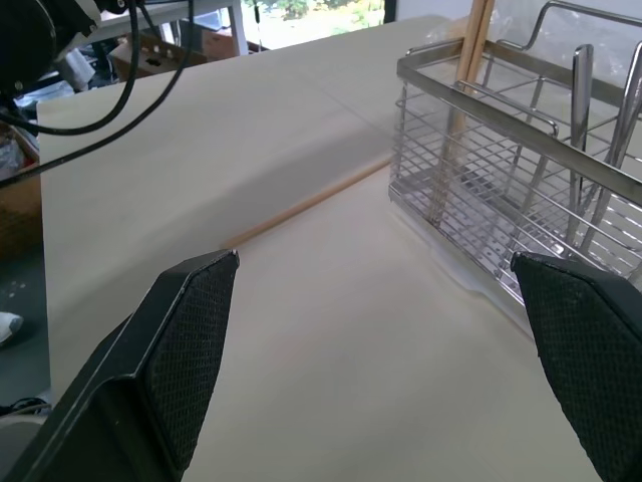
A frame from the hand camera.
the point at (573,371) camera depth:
7.6 centimeters
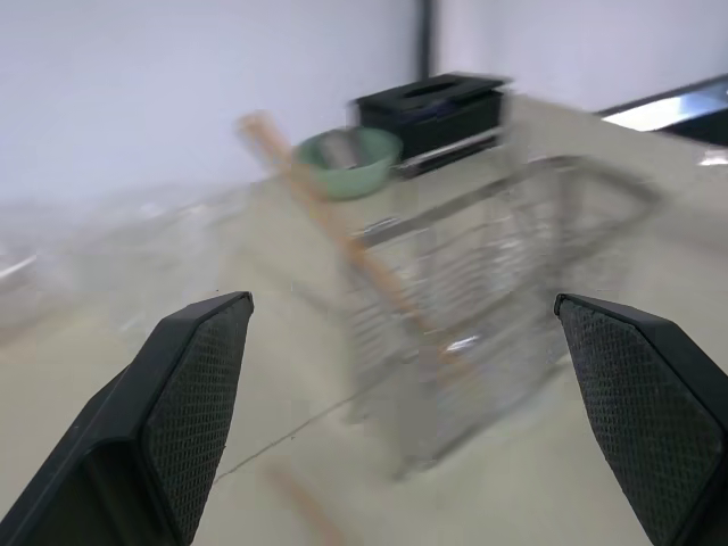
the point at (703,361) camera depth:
6.6 centimeters
